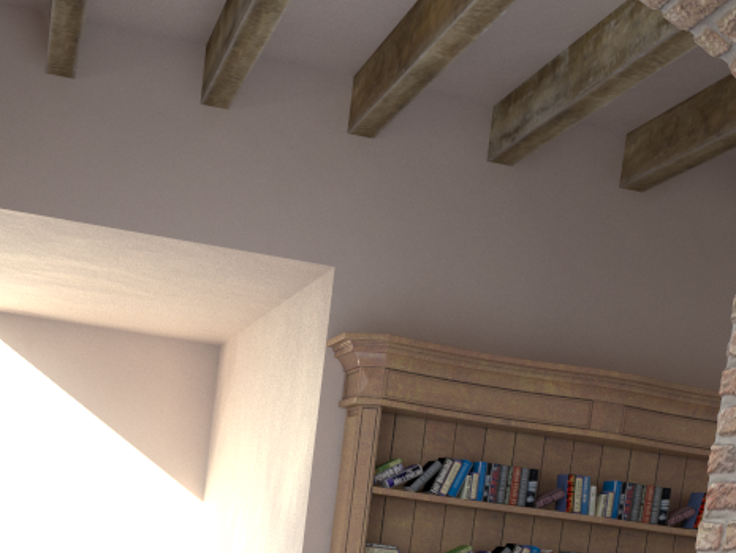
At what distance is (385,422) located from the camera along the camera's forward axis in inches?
215

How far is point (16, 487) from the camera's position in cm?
797

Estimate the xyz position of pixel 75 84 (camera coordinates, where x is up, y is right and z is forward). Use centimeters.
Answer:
(62, -101, 541)

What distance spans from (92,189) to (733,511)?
3.07 m

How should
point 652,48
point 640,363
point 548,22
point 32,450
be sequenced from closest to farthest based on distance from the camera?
point 652,48, point 548,22, point 640,363, point 32,450

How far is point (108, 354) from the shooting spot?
8201 mm

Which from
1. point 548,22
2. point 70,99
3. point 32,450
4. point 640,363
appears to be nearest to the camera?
point 548,22

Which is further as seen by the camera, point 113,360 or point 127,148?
point 113,360

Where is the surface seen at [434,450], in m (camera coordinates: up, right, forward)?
(-0.63, 0.25, 5.50)

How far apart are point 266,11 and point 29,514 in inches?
168

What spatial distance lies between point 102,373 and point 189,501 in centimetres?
84

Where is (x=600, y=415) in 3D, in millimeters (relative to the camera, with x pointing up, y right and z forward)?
(-490, 852, 5372)

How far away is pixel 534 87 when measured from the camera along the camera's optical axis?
535cm

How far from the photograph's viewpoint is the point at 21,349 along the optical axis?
809cm

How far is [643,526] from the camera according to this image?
214 inches

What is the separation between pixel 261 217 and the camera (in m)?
5.51

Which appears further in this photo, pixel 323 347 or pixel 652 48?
pixel 323 347

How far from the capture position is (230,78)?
5171 millimetres

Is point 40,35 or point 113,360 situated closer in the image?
point 40,35

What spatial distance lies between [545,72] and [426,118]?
0.59 metres

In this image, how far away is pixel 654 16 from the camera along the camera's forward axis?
4409mm

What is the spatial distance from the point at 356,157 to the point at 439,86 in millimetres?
380

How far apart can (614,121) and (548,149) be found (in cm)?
26
